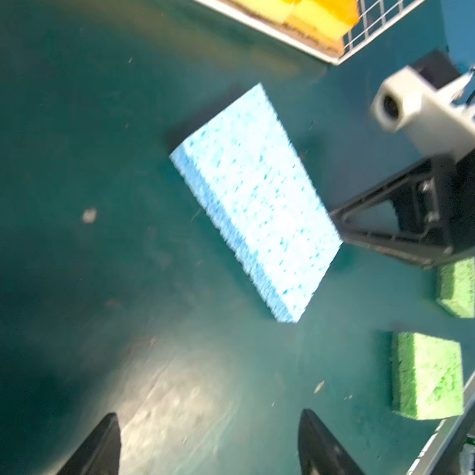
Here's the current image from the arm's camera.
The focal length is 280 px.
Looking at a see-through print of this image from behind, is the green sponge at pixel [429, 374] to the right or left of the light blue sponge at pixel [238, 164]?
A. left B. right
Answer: A
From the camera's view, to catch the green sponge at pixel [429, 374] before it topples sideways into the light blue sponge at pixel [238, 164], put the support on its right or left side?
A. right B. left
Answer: B
